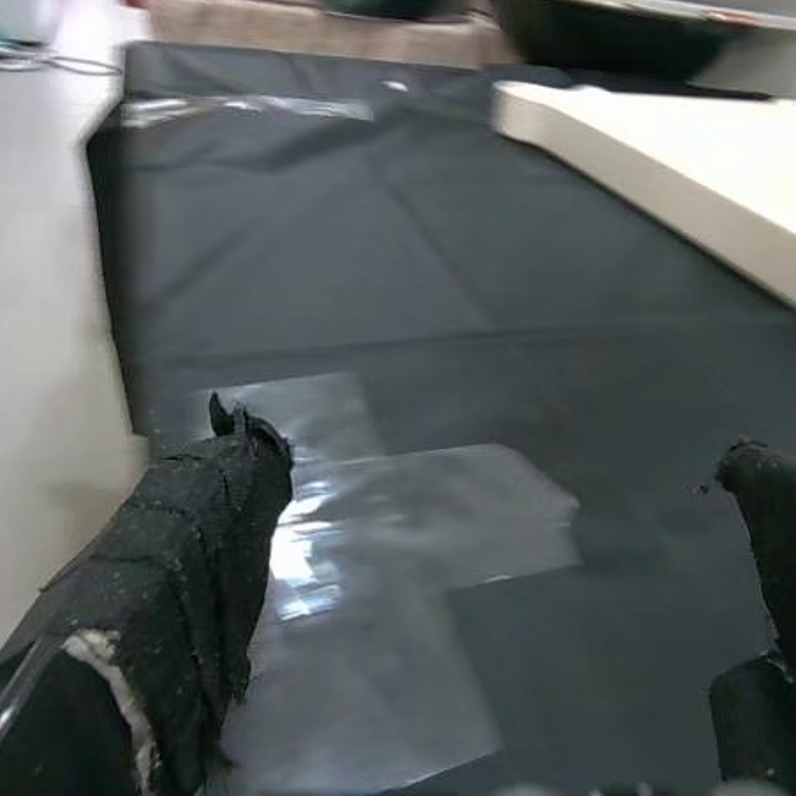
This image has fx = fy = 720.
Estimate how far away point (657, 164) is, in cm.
46.5
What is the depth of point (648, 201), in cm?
47.3
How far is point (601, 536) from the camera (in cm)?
22.2
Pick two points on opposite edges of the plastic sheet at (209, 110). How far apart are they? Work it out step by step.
Real size ≈ 19.0 cm
Opposite edges: (122, 113), (368, 105)
Size in pixels = √((368 - 122)² + (113 - 105)²) = 246 px
